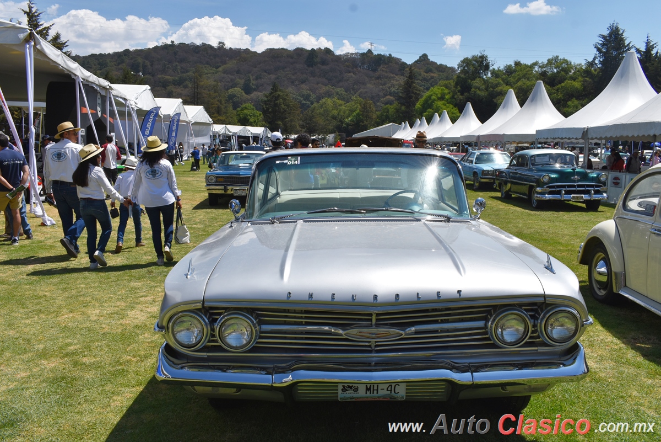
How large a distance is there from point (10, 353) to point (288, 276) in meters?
3.21

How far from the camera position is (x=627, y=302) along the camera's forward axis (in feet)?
18.6

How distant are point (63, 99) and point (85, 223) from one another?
10.2 m

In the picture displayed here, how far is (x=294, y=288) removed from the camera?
2547 millimetres

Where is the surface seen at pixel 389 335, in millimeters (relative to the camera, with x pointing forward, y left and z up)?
(2566, -302, -582)

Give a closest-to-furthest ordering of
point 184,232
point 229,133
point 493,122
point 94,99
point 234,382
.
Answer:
point 234,382 → point 184,232 → point 94,99 → point 493,122 → point 229,133

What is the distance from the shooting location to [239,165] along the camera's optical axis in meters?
16.2

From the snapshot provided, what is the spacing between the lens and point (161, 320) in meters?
2.69

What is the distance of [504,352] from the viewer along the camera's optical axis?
266 centimetres

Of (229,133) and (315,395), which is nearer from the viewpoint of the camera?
(315,395)

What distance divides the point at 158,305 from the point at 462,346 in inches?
158

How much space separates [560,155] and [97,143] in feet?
48.0

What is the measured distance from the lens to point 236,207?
4.60 m

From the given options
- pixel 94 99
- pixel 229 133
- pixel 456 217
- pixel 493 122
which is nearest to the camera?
pixel 456 217

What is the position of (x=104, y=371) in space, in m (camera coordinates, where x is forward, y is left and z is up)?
(4.06, 1.82, -1.21)

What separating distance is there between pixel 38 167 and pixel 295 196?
17972 mm

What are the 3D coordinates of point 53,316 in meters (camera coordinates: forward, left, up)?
(5.32, 2.93, -1.01)

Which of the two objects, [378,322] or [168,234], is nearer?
[378,322]

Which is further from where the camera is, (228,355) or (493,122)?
(493,122)

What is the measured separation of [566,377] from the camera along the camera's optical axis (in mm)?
2594

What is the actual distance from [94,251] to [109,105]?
14.3m

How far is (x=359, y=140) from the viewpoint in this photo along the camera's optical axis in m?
14.6

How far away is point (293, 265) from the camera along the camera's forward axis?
108 inches
